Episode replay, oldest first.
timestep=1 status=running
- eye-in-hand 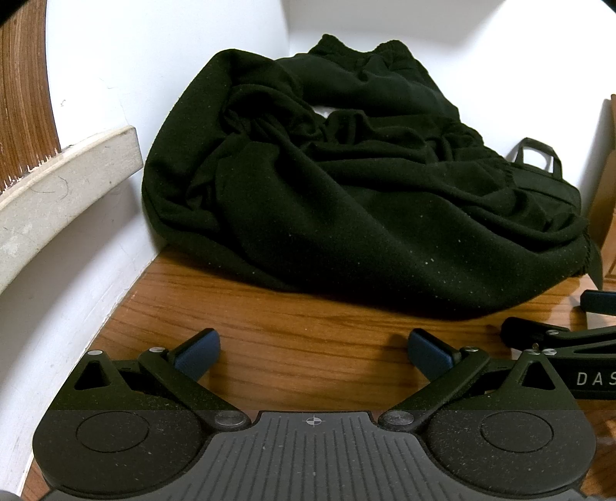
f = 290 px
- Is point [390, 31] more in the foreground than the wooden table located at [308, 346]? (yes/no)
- no
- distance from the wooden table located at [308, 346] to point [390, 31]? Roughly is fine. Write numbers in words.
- sixty-eight centimetres
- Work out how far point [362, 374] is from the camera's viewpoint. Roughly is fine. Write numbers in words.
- fifteen centimetres
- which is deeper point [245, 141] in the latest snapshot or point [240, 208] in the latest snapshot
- point [245, 141] in the latest snapshot
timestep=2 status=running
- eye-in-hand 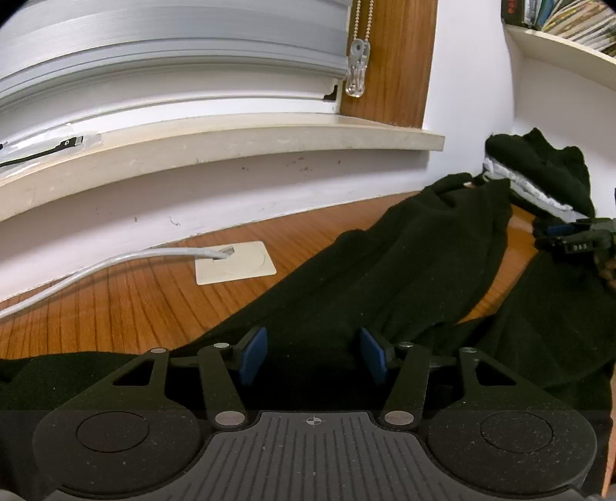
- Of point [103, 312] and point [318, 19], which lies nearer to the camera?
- point [103, 312]
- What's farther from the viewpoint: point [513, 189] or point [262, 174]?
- point [513, 189]
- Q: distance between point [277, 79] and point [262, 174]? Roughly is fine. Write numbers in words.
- sixteen centimetres
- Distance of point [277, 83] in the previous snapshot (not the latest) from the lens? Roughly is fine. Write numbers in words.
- twenty-one centimetres
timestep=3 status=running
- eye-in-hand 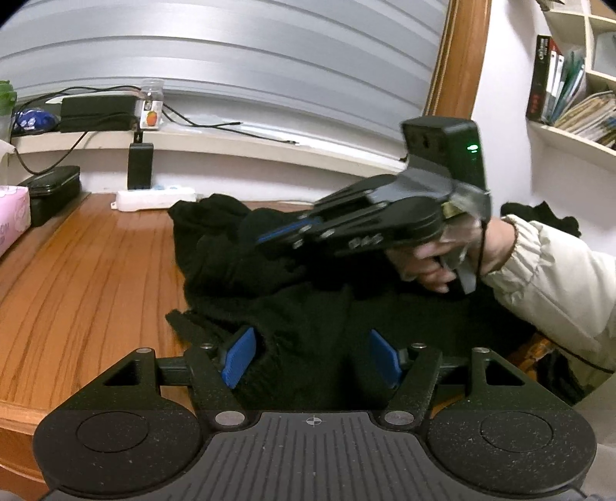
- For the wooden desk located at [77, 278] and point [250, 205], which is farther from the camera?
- point [250, 205]
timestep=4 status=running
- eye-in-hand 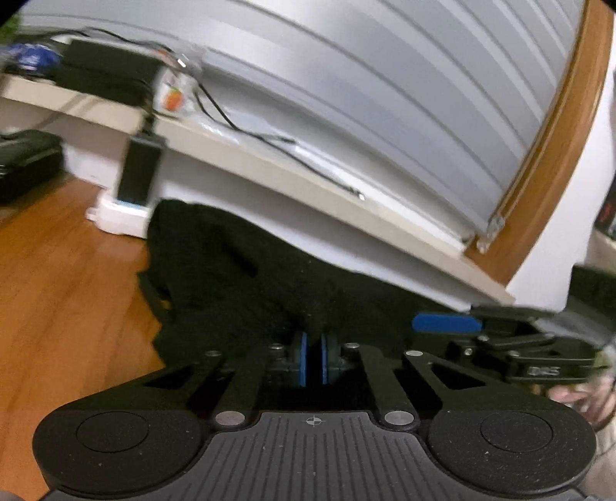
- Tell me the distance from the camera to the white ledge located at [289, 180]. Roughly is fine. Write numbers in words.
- thirty centimetres
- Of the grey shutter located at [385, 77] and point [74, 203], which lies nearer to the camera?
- point [74, 203]
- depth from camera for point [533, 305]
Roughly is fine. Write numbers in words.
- sixty-five centimetres
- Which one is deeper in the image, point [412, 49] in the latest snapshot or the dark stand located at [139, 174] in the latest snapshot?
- point [412, 49] in the latest snapshot
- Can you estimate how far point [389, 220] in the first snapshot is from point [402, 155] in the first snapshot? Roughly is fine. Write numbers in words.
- seven centimetres
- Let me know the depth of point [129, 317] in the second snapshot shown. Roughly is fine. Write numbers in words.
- eighteen centimetres
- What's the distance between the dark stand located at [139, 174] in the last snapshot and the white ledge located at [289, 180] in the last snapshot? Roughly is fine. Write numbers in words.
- fifteen centimetres
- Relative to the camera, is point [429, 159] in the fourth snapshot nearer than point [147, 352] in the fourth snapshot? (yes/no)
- no
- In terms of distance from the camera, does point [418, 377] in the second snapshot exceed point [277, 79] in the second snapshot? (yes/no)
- no
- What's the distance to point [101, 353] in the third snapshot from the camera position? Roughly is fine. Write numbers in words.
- fifteen centimetres
